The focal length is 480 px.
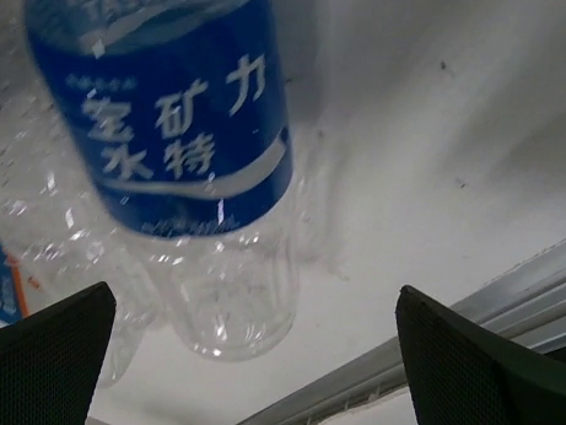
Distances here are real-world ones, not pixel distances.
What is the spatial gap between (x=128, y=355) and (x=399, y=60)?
1.012 feet

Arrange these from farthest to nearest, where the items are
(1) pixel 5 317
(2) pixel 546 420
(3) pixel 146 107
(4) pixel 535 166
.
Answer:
(1) pixel 5 317
(4) pixel 535 166
(3) pixel 146 107
(2) pixel 546 420

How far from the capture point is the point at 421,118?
16.5 cm

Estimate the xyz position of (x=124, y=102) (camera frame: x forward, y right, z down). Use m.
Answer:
(0.110, -0.036, -0.025)

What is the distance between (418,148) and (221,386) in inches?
14.83

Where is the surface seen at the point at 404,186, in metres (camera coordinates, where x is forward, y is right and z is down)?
(0.192, 0.048, -0.010)

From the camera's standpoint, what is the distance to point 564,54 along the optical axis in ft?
0.447

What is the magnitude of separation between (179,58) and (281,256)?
161 millimetres

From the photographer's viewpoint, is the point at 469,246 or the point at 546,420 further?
the point at 469,246

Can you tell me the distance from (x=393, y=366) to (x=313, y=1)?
25.7 cm

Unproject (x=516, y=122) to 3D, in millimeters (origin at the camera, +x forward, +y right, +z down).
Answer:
(156, 75, -29)

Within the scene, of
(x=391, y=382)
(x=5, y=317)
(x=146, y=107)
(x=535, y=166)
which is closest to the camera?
(x=146, y=107)

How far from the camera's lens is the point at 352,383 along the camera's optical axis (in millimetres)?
372

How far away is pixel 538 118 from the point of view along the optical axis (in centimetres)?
15.3

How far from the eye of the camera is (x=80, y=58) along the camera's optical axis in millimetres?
106

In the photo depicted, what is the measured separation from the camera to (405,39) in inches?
5.73

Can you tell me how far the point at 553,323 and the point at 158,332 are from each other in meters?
0.294

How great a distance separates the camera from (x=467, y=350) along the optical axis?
0.094 metres

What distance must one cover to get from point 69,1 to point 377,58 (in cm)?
8.8

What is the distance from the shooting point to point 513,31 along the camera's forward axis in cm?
13.5

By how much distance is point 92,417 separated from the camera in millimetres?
859

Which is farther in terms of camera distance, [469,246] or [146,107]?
[469,246]

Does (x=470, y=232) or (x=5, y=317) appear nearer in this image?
(x=470, y=232)
